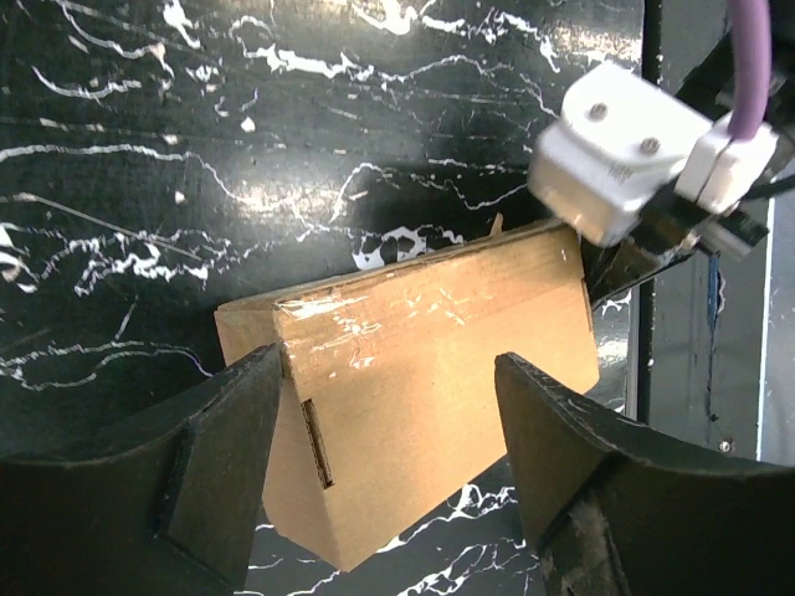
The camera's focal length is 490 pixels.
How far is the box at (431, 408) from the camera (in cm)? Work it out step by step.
Physical size ~ 9.7 cm
Endpoints: (387, 267), (457, 490)
Apparent size = sqrt((457 - 387)**2 + (490 - 267)**2) = 234 px
Distance = focal length * physical size / apparent size = 490 * 9.7 / 234 = 20.3 cm
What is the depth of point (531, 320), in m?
0.233
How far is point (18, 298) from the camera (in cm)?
21.0
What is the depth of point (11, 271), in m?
0.208
